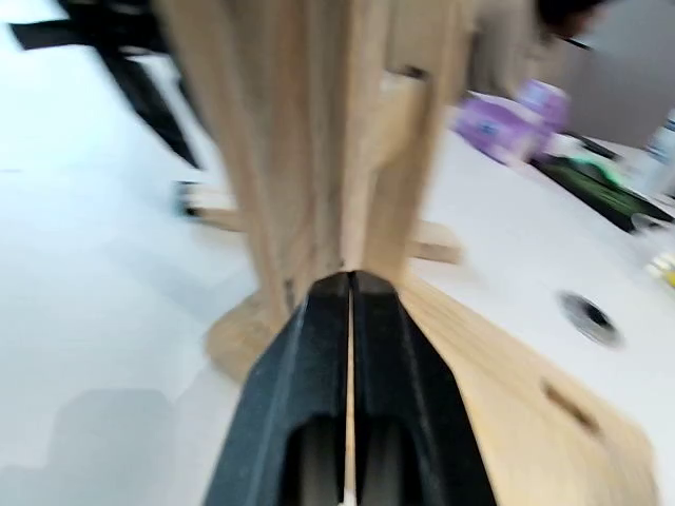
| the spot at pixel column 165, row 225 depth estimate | 24.3 centimetres |
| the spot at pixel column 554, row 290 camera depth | 32.5 centimetres |
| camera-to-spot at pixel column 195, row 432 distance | 15.5 centimetres |
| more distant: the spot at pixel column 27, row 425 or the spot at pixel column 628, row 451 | the spot at pixel column 628, row 451 |
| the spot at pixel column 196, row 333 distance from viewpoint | 18.9 centimetres |
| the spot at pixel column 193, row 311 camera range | 19.9 centimetres |
